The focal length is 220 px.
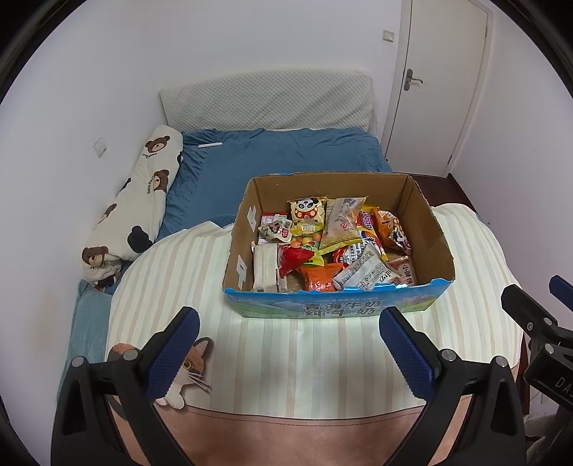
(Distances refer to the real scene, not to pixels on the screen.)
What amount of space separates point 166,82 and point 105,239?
1171 mm

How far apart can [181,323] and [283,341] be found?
0.899ft

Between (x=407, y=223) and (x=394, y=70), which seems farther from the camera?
(x=394, y=70)

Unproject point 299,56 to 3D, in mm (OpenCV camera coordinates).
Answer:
(73, -1202, 1038)

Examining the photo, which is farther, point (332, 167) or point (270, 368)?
point (332, 167)

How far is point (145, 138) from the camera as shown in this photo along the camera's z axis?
1086mm

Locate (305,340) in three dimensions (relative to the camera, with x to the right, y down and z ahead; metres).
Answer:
(0.028, 0.154, 0.330)

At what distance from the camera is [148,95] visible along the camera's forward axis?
0.990 m

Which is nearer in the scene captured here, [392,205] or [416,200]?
[416,200]

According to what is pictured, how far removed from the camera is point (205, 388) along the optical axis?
11.11 inches

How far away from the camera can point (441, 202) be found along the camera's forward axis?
5.295ft

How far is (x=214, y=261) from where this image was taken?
405 mm

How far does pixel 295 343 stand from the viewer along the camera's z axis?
12.96 inches

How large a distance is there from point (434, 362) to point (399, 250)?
0.364 metres

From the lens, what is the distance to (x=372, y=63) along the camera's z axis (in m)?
1.040

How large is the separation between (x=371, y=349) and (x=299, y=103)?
1.473 metres

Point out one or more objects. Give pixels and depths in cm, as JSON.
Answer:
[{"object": "open cardboard box", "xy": [435, 247], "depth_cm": 31.1}, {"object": "panda packet", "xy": [308, 212], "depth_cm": 42.9}, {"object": "striped blanket", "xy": [304, 348], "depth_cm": 32.3}, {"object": "bear-print bolster", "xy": [143, 201], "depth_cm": 90.1}, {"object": "blue sheet", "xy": [279, 154], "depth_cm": 119.7}]

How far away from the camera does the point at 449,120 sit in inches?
51.64
